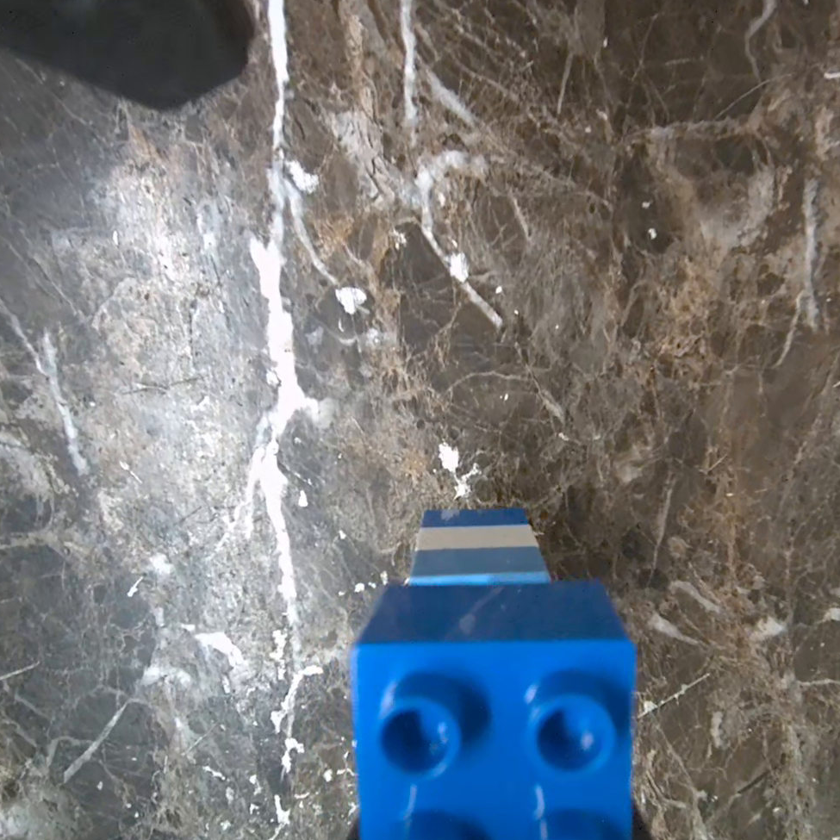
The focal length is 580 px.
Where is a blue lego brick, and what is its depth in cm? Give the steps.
Pixel: (491, 673)
Endpoints: (356, 752), (631, 752)
Span in pixels = 631 − 356 = 275 px
Actual span ≈ 3.1 cm
Depth = focal length × actual span ÷ span in pixels = 580 × 3.1 ÷ 275 = 6.5 cm
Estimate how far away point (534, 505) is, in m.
0.226
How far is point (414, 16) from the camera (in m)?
0.189
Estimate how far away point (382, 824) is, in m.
0.067
